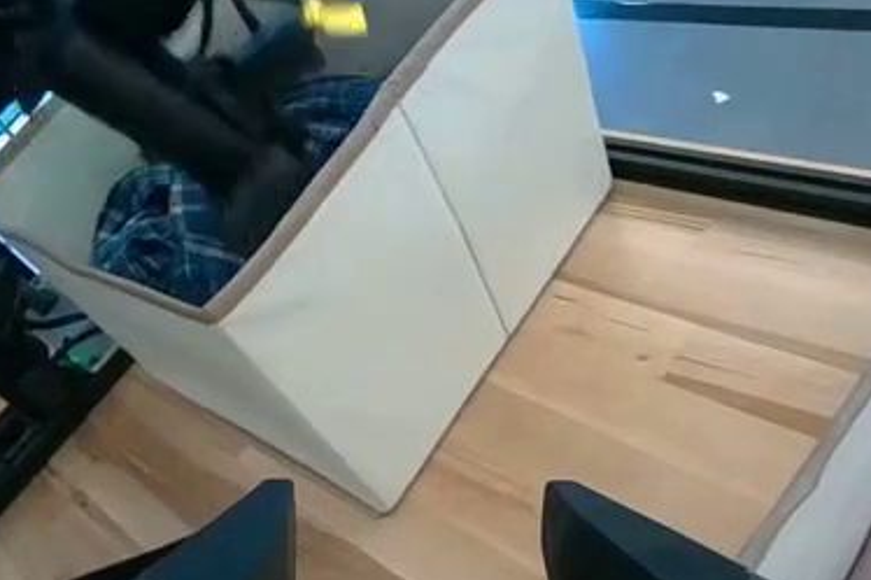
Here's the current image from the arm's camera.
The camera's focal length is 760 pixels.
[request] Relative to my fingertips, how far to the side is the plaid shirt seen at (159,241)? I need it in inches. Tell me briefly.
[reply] Maybe 5.6 inches to the left.
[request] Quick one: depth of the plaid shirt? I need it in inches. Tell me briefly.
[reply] Roughly 19.0 inches.
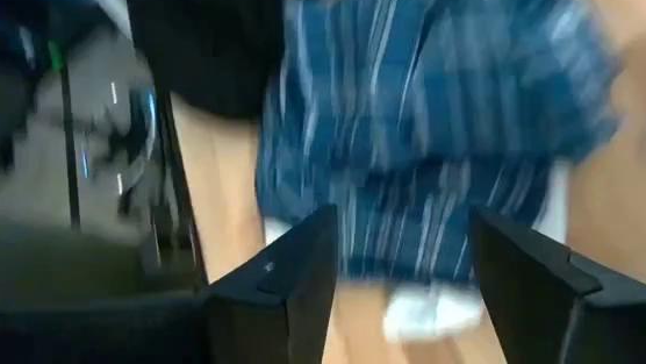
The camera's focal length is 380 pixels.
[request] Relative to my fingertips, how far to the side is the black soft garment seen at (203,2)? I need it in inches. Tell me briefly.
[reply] Maybe 8.3 inches to the left.
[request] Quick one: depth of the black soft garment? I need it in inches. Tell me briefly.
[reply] Roughly 17.1 inches.
